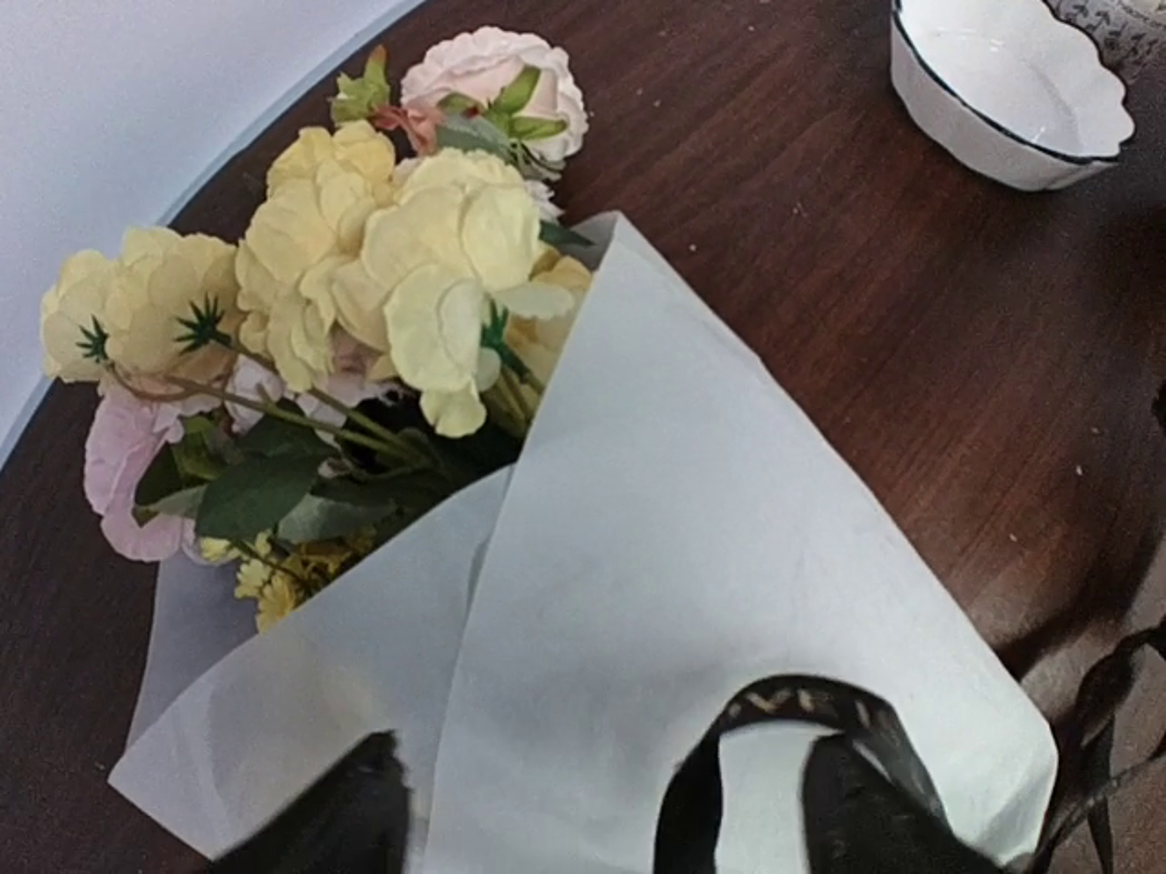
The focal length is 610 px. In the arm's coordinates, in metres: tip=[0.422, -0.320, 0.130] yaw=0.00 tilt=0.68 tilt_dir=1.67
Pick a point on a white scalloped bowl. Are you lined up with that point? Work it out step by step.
White scalloped bowl: pixel (997, 81)
Going straight down, the gripper lands at: (617, 731)
Error right in the picture ≈ 0.206 m
Error up in the picture ≈ 0.287 m
Picture right, in the arm's axes = (cos(yaw), sin(yaw)) = (cos(0.00), sin(0.00)) = (1.000, 0.000)
Picture up, in the arm's axes = (-sin(yaw), cos(yaw)) = (0.000, 1.000)
Move = error right * picture right + error up * picture up = 0.206 * (1.000, 0.000) + 0.287 * (0.000, 1.000) = (0.206, 0.287) m
Goal = tip + move = (0.422, -0.320) + (0.206, 0.287) = (0.628, -0.033) m
Length of the move = sqrt(0.206^2 + 0.287^2) = 0.353 m
Lined up (within 0.02 m)? 0.353 >= 0.02, so no
